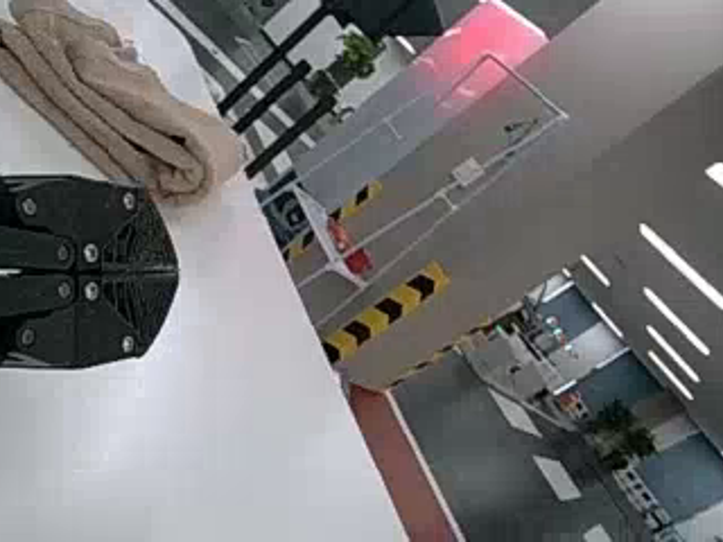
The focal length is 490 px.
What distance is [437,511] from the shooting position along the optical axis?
2.676 metres

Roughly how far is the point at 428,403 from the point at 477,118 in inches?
89.29

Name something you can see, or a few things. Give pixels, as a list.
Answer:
- towel (109,95)

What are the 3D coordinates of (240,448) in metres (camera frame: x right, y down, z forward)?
(-0.076, 0.111, 0.303)

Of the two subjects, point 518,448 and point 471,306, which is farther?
point 518,448

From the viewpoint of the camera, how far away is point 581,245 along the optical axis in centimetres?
262.5

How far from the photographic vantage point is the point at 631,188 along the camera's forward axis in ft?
7.808

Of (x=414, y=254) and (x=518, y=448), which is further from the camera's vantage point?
(x=518, y=448)

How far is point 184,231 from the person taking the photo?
1.407 feet

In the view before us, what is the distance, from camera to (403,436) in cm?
295.4

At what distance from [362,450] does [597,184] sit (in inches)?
83.97

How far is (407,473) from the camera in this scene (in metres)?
2.666

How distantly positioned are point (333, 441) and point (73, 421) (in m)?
0.232

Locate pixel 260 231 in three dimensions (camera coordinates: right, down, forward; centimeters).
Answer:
(-12.2, -4.8, 58.8)

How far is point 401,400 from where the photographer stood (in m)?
3.348

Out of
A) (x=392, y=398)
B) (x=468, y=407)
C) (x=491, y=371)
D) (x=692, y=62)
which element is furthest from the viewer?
(x=491, y=371)

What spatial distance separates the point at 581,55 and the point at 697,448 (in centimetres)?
1363.7

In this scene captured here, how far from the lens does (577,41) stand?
229.8 cm
